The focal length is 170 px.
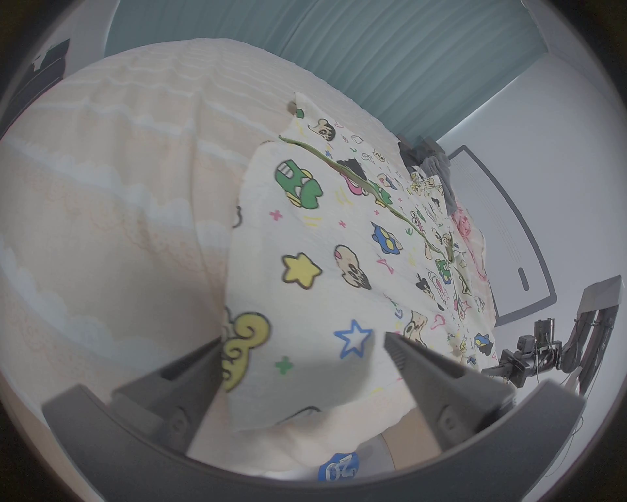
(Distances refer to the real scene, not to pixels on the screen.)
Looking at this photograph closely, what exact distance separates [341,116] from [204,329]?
22.24 inches

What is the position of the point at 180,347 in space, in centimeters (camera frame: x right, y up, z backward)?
(-5.6, -4.0, -5.3)

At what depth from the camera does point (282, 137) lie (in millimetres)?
170

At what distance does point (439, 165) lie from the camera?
0.55 meters

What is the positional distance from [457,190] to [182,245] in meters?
1.72

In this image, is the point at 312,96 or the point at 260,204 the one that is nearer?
the point at 260,204

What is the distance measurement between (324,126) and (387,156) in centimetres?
35.1

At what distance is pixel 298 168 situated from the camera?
5.81 inches

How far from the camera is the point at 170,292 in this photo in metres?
0.06

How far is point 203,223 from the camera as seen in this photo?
8.4 centimetres

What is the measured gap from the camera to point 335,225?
0.17 meters

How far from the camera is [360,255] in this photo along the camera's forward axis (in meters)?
0.17

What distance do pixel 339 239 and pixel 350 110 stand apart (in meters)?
0.71

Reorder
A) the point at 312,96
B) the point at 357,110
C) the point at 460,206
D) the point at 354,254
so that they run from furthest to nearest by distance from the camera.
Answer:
1. the point at 460,206
2. the point at 357,110
3. the point at 312,96
4. the point at 354,254

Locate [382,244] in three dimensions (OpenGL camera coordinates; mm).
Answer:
(87, 8, -203)

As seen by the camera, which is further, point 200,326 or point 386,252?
point 386,252

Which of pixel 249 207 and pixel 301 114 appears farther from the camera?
pixel 301 114

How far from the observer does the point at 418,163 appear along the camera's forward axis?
0.58 meters

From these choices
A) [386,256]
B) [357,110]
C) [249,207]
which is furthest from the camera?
[357,110]

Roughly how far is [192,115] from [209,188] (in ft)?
0.34

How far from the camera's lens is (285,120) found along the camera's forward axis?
198 millimetres

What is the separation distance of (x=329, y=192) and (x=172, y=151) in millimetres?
150

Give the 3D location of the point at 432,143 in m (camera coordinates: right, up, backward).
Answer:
(1.268, 1.141, -1.364)
